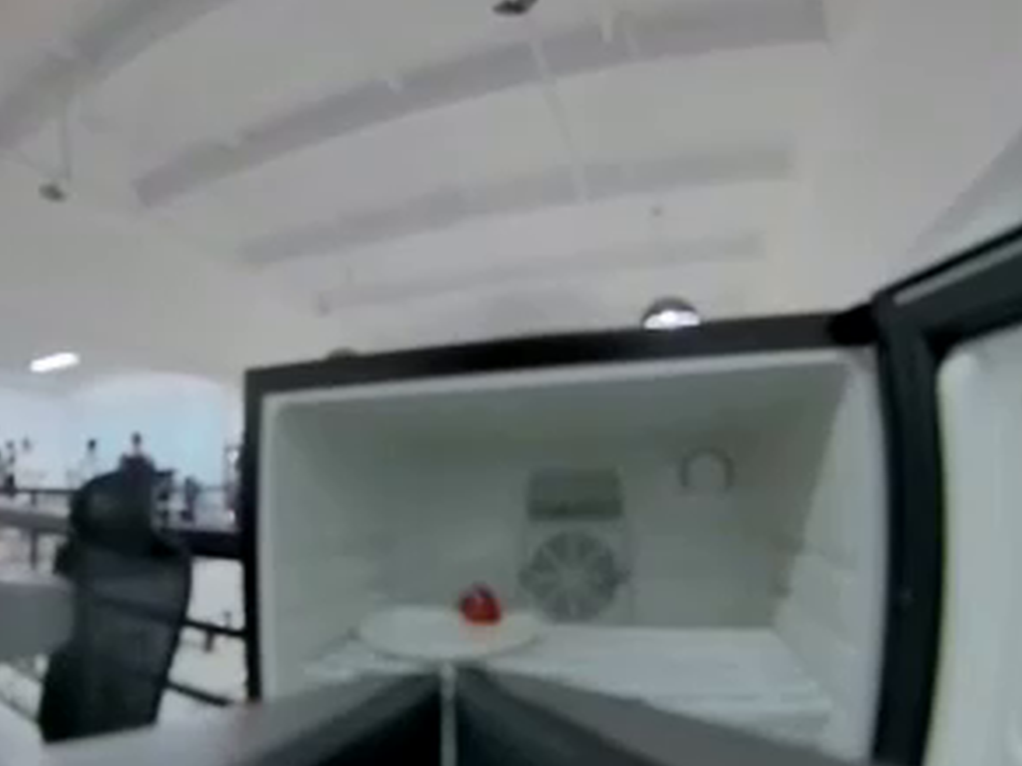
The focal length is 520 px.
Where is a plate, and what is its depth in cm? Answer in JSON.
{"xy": [411, 631], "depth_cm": 41.7}
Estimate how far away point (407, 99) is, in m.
3.023
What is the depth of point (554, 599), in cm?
46.2
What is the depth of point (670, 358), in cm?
26.4
